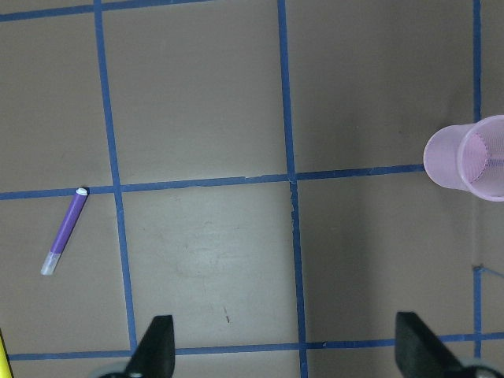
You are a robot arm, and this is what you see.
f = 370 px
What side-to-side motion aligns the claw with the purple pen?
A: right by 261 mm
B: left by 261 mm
B
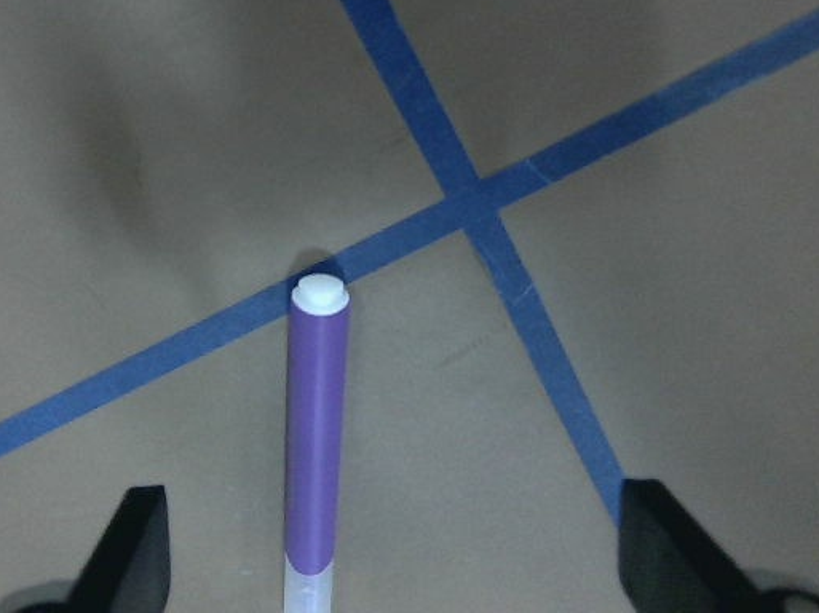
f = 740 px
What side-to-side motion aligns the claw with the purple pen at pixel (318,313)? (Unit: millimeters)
Left by 16 mm.
